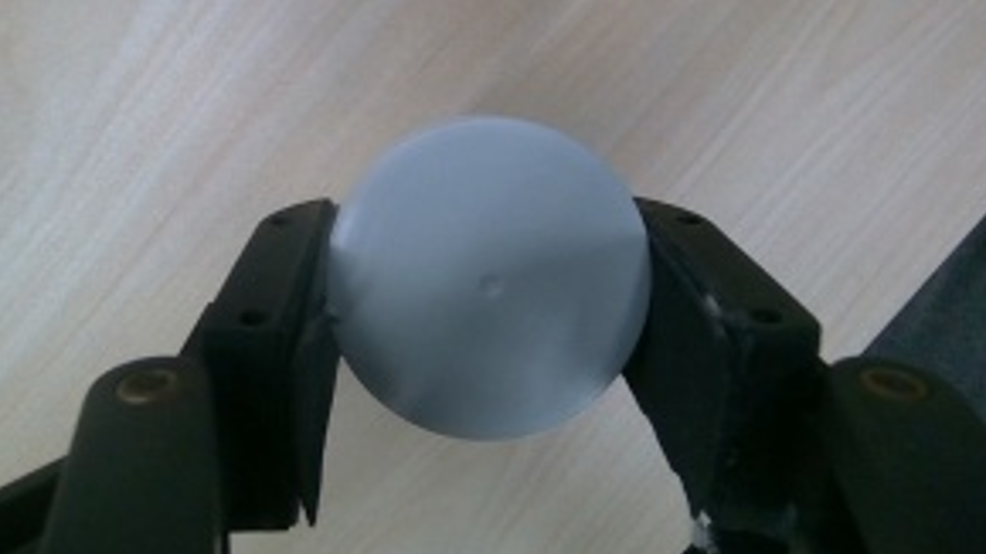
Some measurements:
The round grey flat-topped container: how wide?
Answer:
The breadth of the round grey flat-topped container is about 4.0 centimetres.
